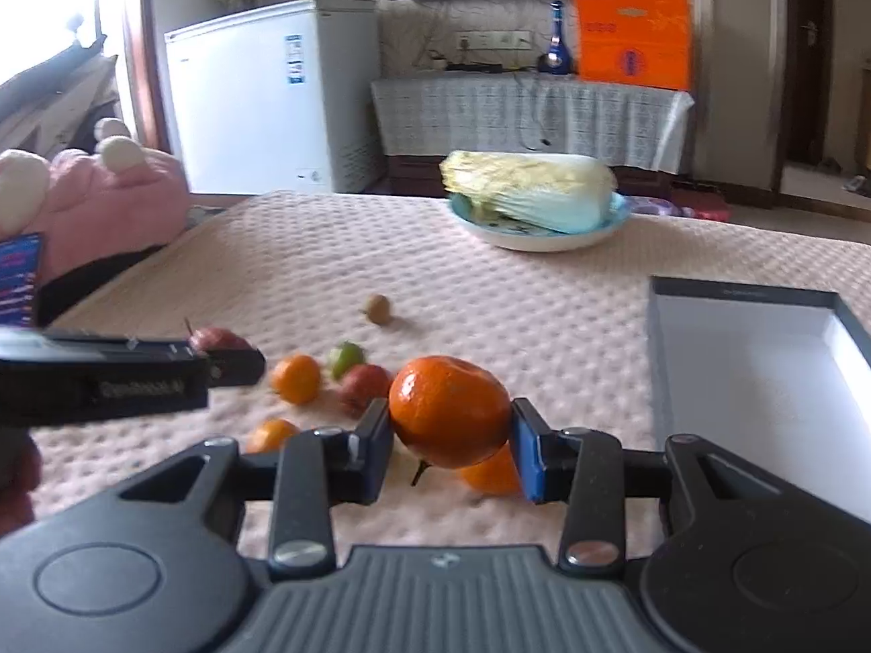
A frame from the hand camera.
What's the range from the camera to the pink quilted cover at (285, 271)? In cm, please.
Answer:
49.4cm
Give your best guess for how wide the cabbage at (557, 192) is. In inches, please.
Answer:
3.0in
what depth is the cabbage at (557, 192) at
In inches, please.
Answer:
19.4in
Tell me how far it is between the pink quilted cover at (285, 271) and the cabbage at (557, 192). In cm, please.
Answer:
29.0cm
